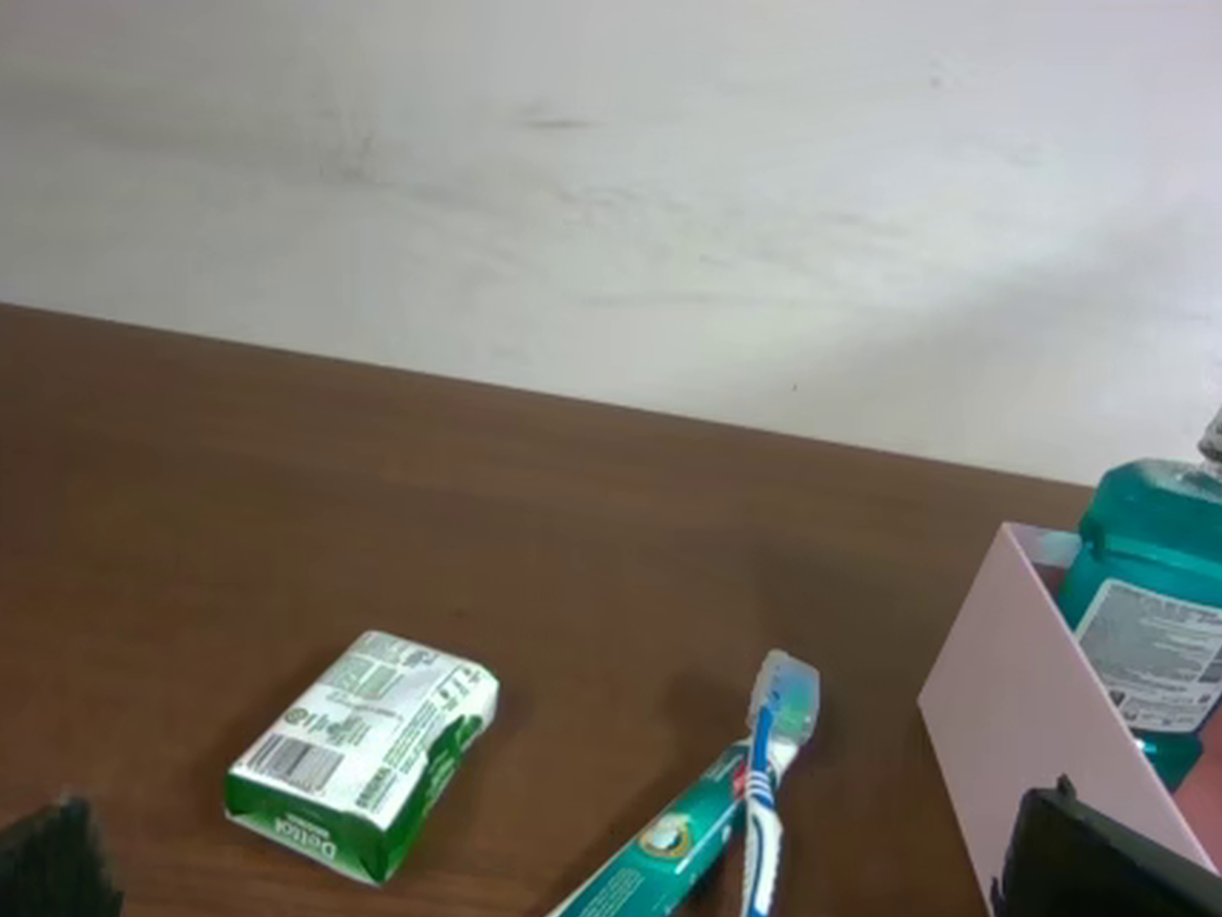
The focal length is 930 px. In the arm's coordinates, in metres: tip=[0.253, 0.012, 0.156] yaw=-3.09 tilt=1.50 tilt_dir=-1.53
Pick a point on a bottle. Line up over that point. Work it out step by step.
Bottle: pixel (1220, 547)
Where the gripper would land: below the picture
Gap right in the picture ≈ 0.227 m
Gap up in the picture ≈ 0.193 m
Picture right, in the arm's axes = (cos(yaw), sin(yaw)) = (cos(-3.09), sin(-3.09)) = (-0.999, -0.052)
Picture up, in the arm's axes = (-sin(yaw), cos(yaw)) = (0.052, -0.999)
Move = gap right * picture right + gap up * picture up = 0.227 * (-0.999, -0.052) + 0.193 * (0.052, -0.999) = (-0.217, -0.205) m
Goal = tip + move = (0.253, 0.012) + (-0.217, -0.205) = (0.036, -0.193) m
Distance to move = sqrt((-0.217)^2 + (-0.205)^2) = 0.299 m
Lined up already (within 0.02 m)? 0.299 >= 0.02, so no
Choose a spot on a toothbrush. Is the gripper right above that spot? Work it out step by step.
Toothbrush: pixel (780, 715)
Where the gripper would land: below the picture
Gap right in the picture ≈ 0.102 m
Gap up in the picture ≈ 0.188 m
Picture right, in the arm's axes = (cos(yaw), sin(yaw)) = (cos(-3.09), sin(-3.09)) = (-0.999, -0.052)
Picture up, in the arm's axes = (-sin(yaw), cos(yaw)) = (0.052, -0.999)
Move = gap right * picture right + gap up * picture up = 0.102 * (-0.999, -0.052) + 0.188 * (0.052, -0.999) = (-0.092, -0.193) m
Goal = tip + move = (0.253, 0.012) + (-0.092, -0.193) = (0.161, -0.181) m
Distance to move = sqrt((-0.092)^2 + (-0.193)^2) = 0.214 m
Lined up (within 0.02 m)? 0.214 >= 0.02, so no
